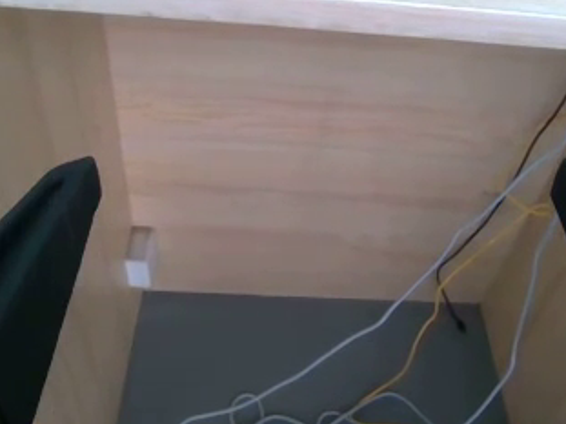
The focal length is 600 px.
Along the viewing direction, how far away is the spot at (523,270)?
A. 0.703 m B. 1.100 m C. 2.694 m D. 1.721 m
B
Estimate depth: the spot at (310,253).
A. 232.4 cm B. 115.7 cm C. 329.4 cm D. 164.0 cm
B
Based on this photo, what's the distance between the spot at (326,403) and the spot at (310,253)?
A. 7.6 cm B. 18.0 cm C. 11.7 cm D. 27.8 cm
D
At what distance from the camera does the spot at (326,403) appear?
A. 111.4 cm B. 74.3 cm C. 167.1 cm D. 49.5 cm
A
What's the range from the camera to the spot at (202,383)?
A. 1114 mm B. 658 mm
A
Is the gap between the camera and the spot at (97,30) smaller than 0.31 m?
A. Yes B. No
B
